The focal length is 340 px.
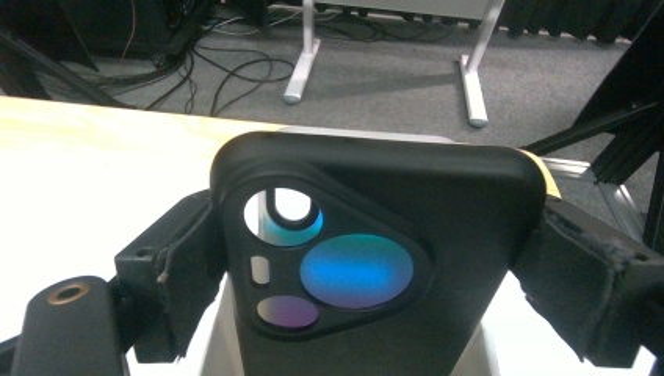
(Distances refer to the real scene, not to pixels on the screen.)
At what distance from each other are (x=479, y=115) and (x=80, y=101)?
155.6 centimetres

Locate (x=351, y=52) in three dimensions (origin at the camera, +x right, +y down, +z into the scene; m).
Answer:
(0.102, -0.660, 1.649)

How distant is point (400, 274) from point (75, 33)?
1.510 m

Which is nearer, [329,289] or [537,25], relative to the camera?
[329,289]

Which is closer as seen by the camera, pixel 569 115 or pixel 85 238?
pixel 85 238

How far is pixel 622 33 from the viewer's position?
5.745ft

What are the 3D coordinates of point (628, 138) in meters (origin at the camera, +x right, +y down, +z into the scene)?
(0.952, -0.158, 1.076)

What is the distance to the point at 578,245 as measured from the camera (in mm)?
70

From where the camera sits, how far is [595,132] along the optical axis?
1045 millimetres

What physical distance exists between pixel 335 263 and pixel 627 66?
4.091 feet

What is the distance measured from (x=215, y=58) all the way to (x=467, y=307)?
1.692 metres

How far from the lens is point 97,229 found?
0.800 feet

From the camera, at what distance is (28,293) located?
212 mm

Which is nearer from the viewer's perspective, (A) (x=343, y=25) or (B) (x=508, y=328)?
(B) (x=508, y=328)

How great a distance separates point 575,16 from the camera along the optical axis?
1.727m

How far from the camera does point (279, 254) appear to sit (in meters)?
0.083

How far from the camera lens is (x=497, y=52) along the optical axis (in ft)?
5.657

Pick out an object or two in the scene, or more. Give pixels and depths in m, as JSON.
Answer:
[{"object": "black phone case", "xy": [376, 267], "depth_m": 0.084}]
